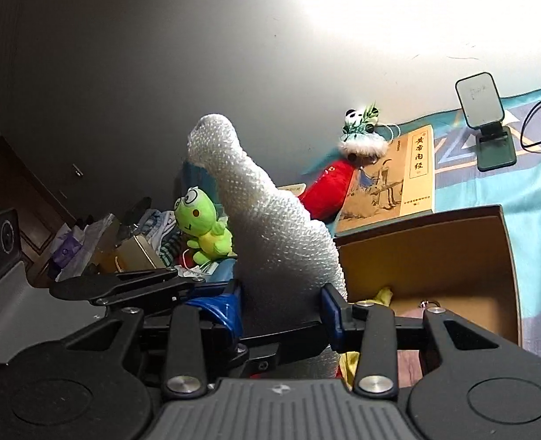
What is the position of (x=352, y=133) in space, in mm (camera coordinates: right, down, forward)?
(164, -172, 629)

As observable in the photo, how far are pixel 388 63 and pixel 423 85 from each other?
0.08 m

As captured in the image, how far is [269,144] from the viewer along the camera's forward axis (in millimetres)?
825

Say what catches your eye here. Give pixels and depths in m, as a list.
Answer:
- green frog plush [202,230]: 0.778 m
- open brown cardboard box [438,248]: 0.321 m

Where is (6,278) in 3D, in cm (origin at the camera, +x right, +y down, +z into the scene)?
(-14.1, 3.2, 13.1)

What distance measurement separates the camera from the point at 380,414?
0.158 ft

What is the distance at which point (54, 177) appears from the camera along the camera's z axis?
1.76 metres

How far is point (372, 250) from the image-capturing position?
366mm

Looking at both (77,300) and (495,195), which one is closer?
(77,300)

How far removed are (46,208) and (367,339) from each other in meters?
2.67

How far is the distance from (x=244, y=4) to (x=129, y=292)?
0.62m

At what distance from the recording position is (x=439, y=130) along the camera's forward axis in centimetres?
58.1

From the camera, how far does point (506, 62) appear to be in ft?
1.38

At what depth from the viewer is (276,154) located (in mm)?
838

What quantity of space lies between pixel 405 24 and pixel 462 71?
0.14 meters

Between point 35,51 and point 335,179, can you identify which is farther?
point 35,51

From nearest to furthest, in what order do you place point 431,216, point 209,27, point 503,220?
point 503,220 → point 431,216 → point 209,27

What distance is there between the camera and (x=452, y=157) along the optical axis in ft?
1.66
